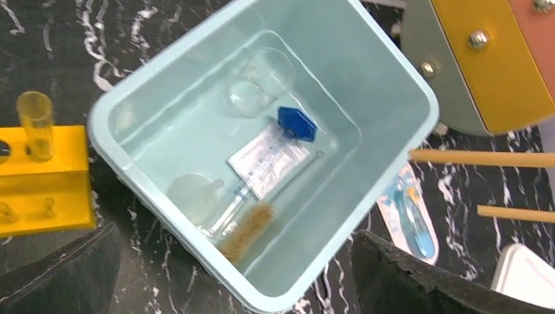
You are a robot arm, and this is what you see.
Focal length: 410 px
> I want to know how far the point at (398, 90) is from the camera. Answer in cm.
Seen from the camera, the point at (398, 90) lies at a depth of 44.9 cm.
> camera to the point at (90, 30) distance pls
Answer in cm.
The range from the camera to the point at (90, 30) is 44.5 cm.
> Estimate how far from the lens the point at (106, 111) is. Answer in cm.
The range from the camera to the point at (106, 111) is 28.5 cm.
